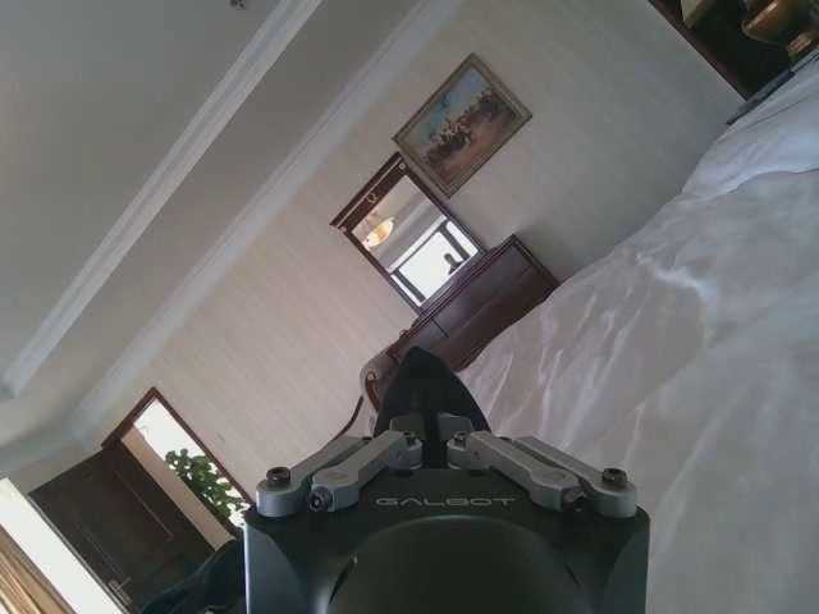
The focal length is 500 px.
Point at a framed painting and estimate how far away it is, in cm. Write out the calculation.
Position in the image: (465, 122)
Endpoints: (418, 167), (502, 84)
Apparent size = √((502 − 418)² + (167 − 84)²) = 118 px
Physical size ≈ 77.4 cm
Depth = focal length × physical size ÷ apparent size = 500 × 77.4 ÷ 118 = 328.0 cm
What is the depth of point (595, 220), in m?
3.329
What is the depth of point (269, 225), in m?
3.866
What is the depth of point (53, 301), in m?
3.178
